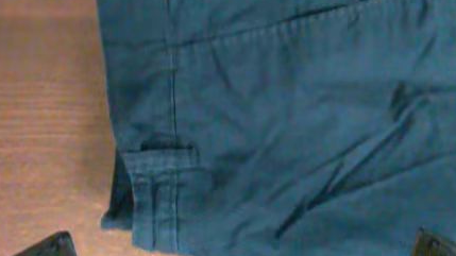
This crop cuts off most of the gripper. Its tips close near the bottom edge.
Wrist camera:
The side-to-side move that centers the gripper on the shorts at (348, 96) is 8.1 cm right.
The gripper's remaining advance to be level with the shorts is 19.0 cm.
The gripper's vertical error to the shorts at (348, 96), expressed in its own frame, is 2.8 cm down.
